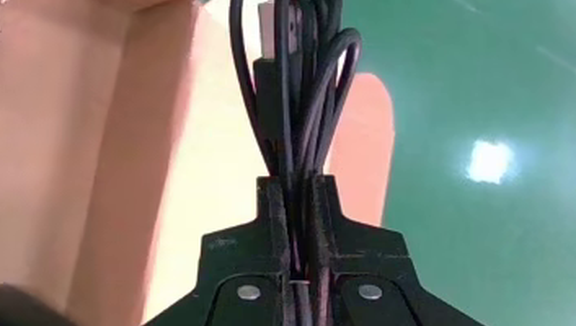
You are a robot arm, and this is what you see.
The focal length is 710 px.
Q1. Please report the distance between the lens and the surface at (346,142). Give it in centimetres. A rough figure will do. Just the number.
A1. 44

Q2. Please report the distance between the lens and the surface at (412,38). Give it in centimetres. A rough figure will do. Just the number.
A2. 148

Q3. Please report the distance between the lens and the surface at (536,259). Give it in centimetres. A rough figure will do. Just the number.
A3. 172

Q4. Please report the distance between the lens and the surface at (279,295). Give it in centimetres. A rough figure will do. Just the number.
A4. 12

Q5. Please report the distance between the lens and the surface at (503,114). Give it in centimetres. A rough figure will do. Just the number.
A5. 167

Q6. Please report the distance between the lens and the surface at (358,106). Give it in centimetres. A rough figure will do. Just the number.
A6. 45

